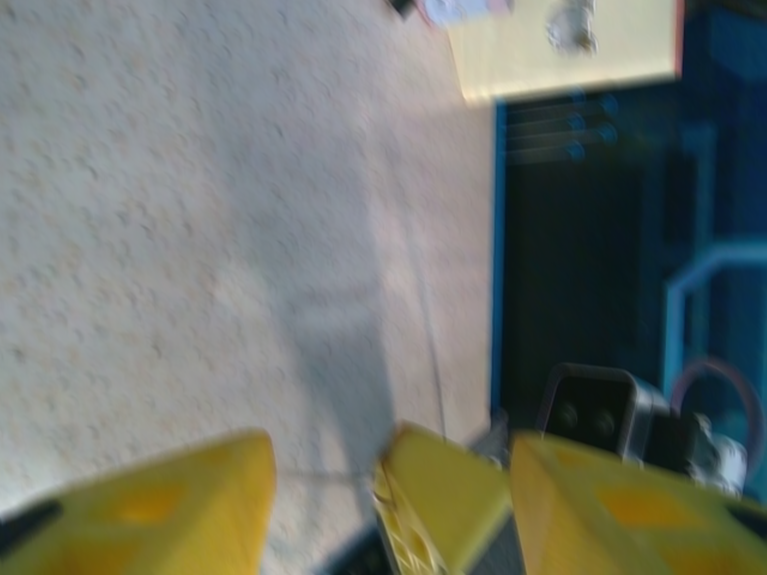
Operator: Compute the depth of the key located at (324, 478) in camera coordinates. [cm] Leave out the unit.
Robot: 32.2
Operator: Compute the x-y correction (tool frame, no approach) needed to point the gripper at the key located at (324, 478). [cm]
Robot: 4.5 left; 19.2 down
